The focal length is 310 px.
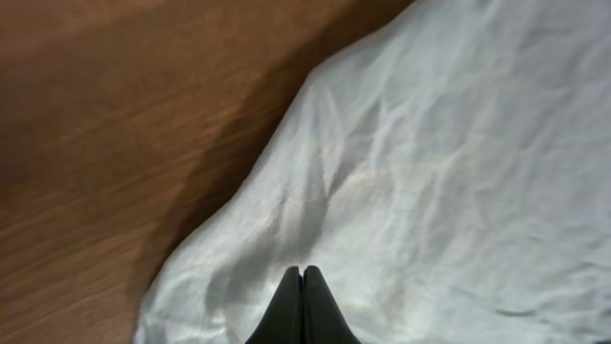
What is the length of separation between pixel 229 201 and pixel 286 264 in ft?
0.134

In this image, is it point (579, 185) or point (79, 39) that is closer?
point (79, 39)

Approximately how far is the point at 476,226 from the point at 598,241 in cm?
8.5

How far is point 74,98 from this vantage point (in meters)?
0.133

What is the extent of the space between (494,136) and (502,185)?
28 millimetres

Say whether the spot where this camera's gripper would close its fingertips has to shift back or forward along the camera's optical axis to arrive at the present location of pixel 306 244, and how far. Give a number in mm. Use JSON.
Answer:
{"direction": "forward", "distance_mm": 55}

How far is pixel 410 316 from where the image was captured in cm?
16.7

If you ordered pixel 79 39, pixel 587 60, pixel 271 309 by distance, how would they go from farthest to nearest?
1. pixel 587 60
2. pixel 79 39
3. pixel 271 309

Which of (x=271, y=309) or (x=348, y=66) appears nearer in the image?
(x=271, y=309)

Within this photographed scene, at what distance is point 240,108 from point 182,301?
0.093 meters

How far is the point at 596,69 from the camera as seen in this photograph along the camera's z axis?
0.551ft

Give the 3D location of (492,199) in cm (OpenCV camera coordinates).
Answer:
(10.1, 1.4, 16.8)

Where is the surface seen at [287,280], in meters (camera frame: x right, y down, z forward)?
(-0.005, 0.029, 0.082)

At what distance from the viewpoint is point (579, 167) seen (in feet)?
0.574

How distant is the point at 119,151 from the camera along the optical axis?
0.453 feet

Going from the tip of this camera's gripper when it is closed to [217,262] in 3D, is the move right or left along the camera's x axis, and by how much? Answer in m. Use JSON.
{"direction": "left", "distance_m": 0.040}

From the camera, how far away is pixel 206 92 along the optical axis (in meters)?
0.141

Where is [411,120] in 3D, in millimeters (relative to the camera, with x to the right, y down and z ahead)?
(53, -26, 154)

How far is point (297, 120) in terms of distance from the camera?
0.140 meters

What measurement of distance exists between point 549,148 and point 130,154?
21.7cm

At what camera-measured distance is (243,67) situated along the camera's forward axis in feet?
0.467

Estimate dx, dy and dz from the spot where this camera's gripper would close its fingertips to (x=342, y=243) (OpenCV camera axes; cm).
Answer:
(1.9, 0.1, 5.9)

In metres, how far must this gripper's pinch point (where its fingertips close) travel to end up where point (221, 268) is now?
0.063

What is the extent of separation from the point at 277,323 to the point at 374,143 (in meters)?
0.108

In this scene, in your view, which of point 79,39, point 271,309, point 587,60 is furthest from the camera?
point 587,60

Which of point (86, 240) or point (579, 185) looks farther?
point (579, 185)

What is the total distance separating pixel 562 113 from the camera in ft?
0.552
